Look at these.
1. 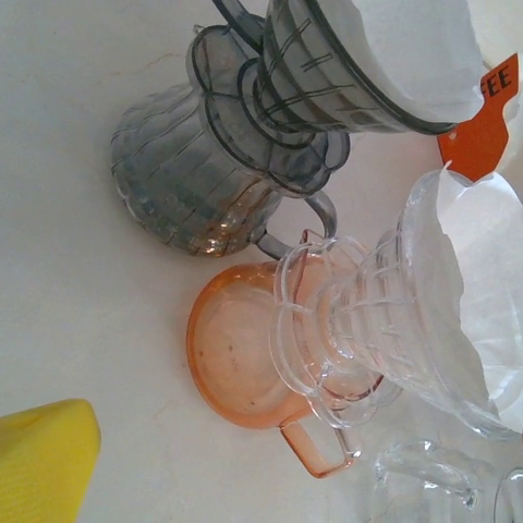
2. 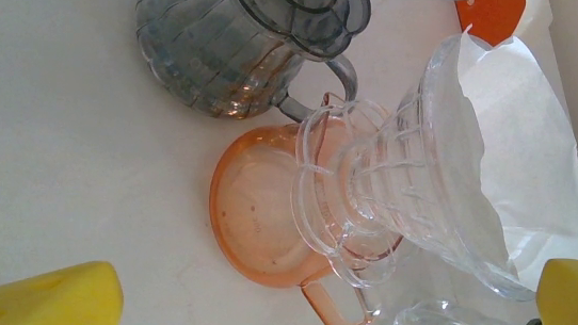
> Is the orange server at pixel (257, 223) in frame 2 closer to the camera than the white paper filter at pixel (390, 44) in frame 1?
no
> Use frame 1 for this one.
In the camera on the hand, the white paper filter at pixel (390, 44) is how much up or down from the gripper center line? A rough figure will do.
up 8 centimeters
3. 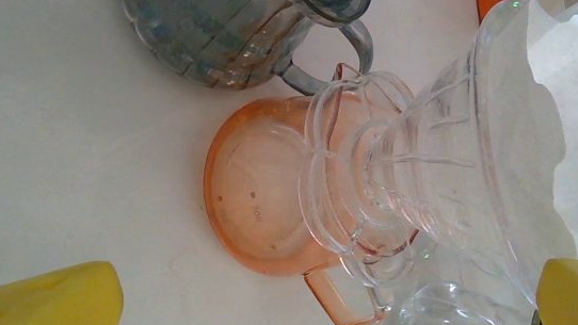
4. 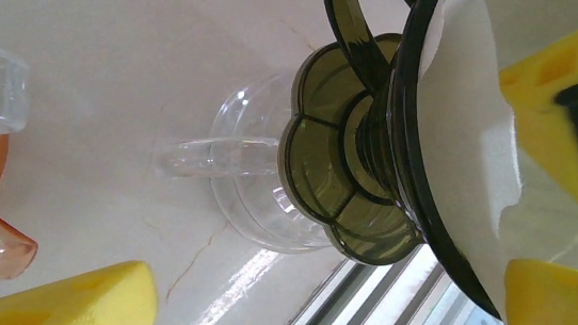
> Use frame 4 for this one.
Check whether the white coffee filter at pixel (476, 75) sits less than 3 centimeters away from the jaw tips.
no
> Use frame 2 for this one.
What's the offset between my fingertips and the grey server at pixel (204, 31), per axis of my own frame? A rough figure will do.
left 6 centimeters; up 2 centimeters; forward 15 centimeters
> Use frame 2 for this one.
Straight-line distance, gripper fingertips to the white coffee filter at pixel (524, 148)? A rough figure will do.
14 centimeters
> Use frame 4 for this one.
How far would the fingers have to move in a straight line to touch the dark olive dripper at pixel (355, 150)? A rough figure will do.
8 centimeters
